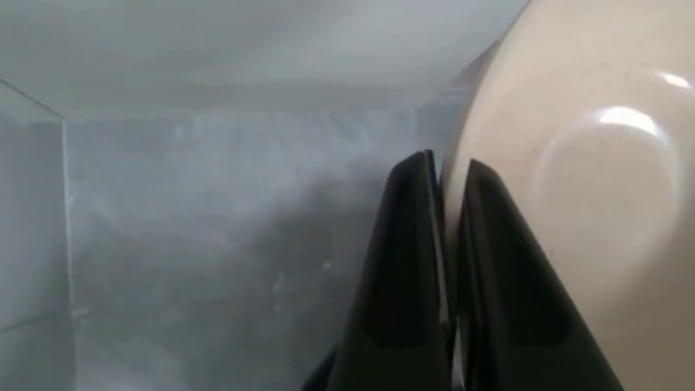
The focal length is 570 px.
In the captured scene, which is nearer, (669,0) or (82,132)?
(669,0)

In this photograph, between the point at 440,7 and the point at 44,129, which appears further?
the point at 44,129

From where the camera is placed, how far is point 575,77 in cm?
14.1

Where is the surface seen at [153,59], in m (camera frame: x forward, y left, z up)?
(0.451, 0.148, 0.104)

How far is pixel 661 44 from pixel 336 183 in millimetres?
651

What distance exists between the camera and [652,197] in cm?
15.4

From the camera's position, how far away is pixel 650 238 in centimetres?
15.5

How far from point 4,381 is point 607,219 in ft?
1.87

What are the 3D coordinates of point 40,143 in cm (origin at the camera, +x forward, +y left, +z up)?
(66.2, 34.0, 5.8)

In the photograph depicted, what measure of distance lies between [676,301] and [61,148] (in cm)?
72.3

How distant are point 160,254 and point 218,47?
391 millimetres

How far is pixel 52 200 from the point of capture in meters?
0.69

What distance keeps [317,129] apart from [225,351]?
12.61 inches

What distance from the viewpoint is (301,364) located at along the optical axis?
781 mm

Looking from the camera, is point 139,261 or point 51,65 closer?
point 51,65

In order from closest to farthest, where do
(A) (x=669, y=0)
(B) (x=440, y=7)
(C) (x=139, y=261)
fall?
1. (A) (x=669, y=0)
2. (B) (x=440, y=7)
3. (C) (x=139, y=261)

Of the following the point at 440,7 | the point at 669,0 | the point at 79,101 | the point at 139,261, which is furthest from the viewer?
the point at 139,261

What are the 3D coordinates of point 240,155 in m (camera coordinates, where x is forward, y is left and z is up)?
(0.758, 0.138, 0.053)

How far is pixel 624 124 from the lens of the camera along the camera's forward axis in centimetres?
15.2

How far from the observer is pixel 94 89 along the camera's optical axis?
52.9 centimetres

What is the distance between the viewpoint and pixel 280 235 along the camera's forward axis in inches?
30.25

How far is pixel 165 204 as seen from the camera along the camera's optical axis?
742 millimetres

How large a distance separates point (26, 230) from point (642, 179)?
0.62 meters
